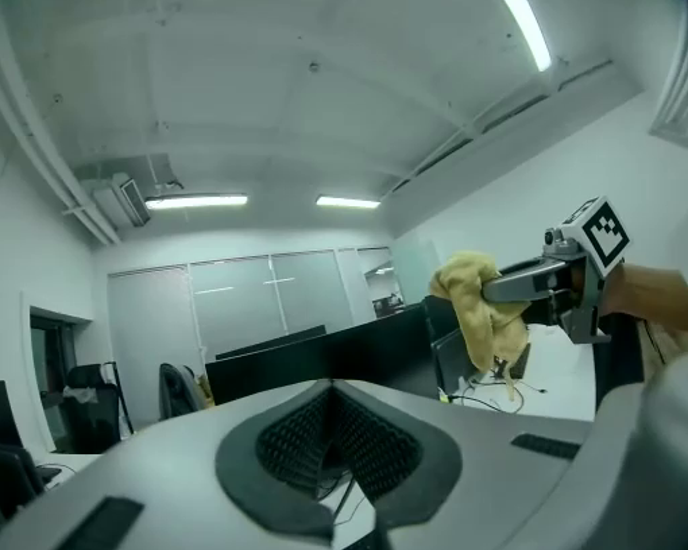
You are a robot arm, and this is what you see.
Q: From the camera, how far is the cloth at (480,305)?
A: Roughly 0.21m.
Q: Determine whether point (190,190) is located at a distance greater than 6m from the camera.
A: No.
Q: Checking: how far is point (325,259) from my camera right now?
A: Roughly 3.51m.
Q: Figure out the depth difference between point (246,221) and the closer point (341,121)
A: Roughly 0.51m.
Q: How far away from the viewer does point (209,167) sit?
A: Roughly 2.39m.
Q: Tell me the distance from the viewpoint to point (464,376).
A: Roughly 0.87m.
